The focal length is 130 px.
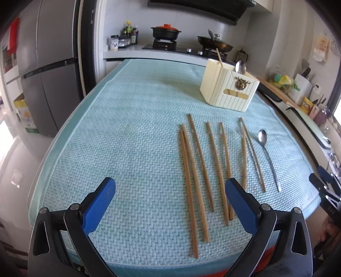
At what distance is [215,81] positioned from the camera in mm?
333

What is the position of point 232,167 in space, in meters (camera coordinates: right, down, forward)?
(0.119, 0.050, 0.226)

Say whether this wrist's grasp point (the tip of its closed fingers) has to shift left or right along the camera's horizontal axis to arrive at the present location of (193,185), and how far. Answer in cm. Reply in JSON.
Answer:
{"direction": "right", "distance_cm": 3.8}

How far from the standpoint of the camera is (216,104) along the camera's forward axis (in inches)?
14.76

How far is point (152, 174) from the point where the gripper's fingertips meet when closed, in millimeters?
73

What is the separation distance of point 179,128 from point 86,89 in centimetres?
83.1

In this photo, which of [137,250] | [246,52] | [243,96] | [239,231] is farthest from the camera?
[246,52]

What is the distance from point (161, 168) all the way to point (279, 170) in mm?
287

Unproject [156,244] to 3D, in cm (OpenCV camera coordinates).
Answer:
(-1.5, 12.6, 12.4)

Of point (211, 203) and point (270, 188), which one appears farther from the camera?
point (270, 188)

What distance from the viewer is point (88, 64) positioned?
61.7 centimetres

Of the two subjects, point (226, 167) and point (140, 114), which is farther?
point (140, 114)

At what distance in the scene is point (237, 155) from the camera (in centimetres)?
25.1

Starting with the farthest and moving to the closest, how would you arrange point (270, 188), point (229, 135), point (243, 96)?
point (243, 96)
point (229, 135)
point (270, 188)

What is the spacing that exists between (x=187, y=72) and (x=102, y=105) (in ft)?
1.53

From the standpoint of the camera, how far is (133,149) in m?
0.22

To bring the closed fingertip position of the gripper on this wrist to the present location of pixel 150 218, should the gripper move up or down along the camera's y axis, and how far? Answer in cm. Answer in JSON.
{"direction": "down", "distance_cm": 6.5}

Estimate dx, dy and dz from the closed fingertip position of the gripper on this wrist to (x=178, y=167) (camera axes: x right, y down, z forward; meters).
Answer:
(0.016, 0.009, 0.082)

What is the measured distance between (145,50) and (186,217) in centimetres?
89.1

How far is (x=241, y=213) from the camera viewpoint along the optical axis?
73 mm

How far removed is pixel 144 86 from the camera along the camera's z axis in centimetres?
40.0

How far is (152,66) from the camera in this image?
1.930ft

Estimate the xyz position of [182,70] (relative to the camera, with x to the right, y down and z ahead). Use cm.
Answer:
(6.8, -36.4, 61.1)

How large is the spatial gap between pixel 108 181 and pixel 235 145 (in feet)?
0.86

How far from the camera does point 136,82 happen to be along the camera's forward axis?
423 mm

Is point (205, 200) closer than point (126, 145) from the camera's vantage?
Yes

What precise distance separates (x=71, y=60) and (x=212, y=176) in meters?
1.00
